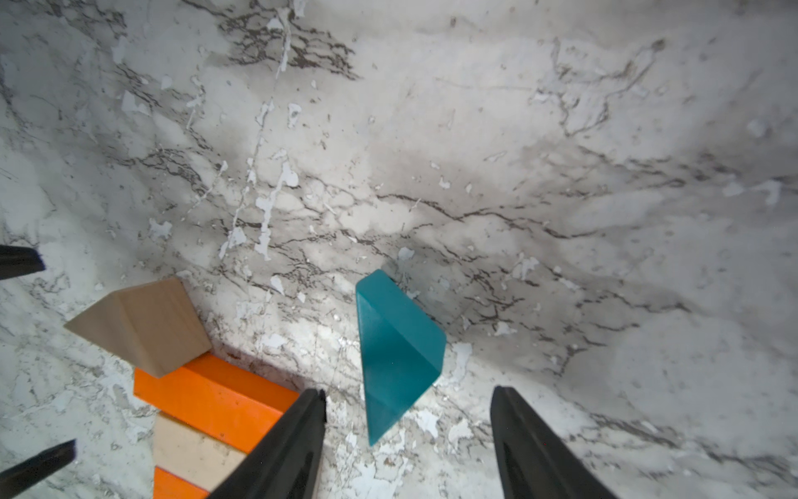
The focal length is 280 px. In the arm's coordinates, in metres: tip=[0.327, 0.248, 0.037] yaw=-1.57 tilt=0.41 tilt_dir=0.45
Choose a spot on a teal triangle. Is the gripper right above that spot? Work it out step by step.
Teal triangle: at (397, 349)
Where the gripper would land: (402, 407)
Error right in the picture: about -0.001 m
Error up in the picture: about 0.020 m
Picture right, in the arm's axes = (cos(yaw), sin(yaw)) = (cos(-1.57), sin(-1.57)) = (0.001, -1.000)
Picture up, in the arm's axes = (-sin(yaw), cos(yaw)) = (1.000, 0.001)
Move = error right * picture right + error up * picture up = -0.001 * (0.001, -1.000) + 0.020 * (1.000, 0.001) = (0.020, 0.001) m
Goal = tip + move = (0.327, 0.248) + (0.020, 0.001) = (0.347, 0.249) m
Length of the move = sqrt(0.020^2 + 0.001^2) = 0.02002 m
Lined up (within 0.02 m)? 0.02002 >= 0.02, so no
